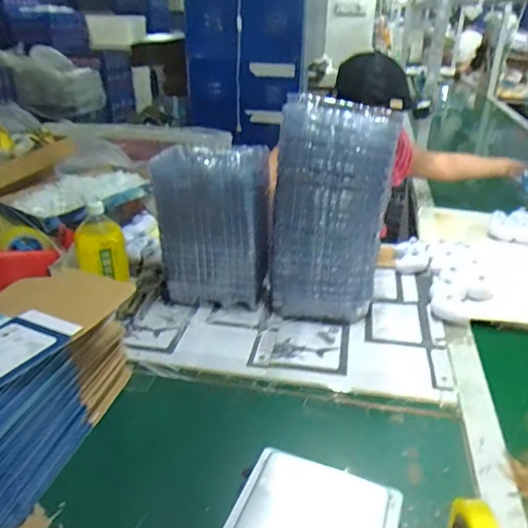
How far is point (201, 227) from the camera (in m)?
0.916
